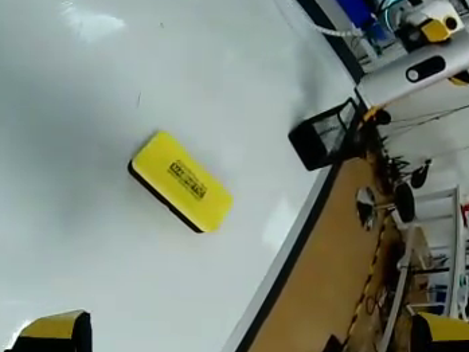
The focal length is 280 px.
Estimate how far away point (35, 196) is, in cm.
19.7
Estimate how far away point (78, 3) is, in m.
0.239
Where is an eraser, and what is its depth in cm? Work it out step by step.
Pixel: (180, 180)
Edge pixels: (141, 145), (222, 224)
Size in the image = sqrt((222 - 141)**2 + (224 - 145)**2) = 113 px
Real size ~ 11.3 cm
Distance = focal length * real size / size in the image = 280 * 11.3 / 113 = 28.0 cm
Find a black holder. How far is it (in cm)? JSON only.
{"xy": [331, 133], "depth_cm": 39.5}
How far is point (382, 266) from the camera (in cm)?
224.7
